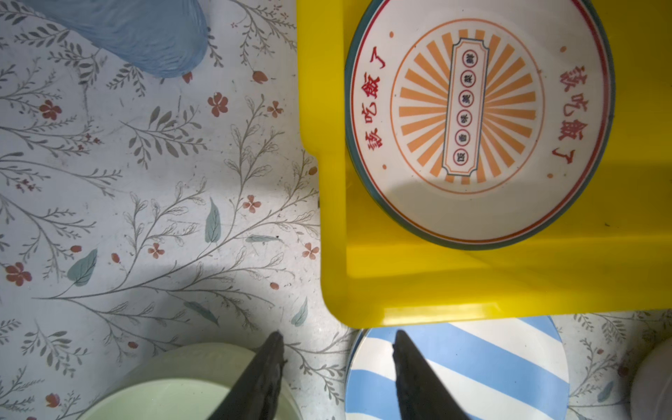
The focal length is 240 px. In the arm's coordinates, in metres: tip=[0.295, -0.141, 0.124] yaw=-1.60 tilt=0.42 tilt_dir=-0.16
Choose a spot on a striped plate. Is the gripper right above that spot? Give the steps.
Striped plate: at (498, 362)
Going straight down, the gripper lands at: (332, 324)
Error right in the image: about 0.161 m
Error up in the image: about -0.088 m
Image right, in the arm's axes = (cos(yaw), sin(yaw)) = (cos(-1.60), sin(-1.60)) = (-0.029, -1.000)
Image up, in the arm's axes = (-sin(yaw), cos(yaw)) = (1.000, -0.029)
Move = error right * image right + error up * image up = 0.161 * (-0.029, -1.000) + (-0.088) * (1.000, -0.029) = (-0.093, -0.158) m
Target = tip + move = (0.295, -0.141) + (-0.093, -0.158) = (0.202, -0.299) m
Distance to move = sqrt((-0.093)^2 + (-0.158)^2) = 0.183 m
Lined up (within 0.02 m)? 0.183 >= 0.02, so no
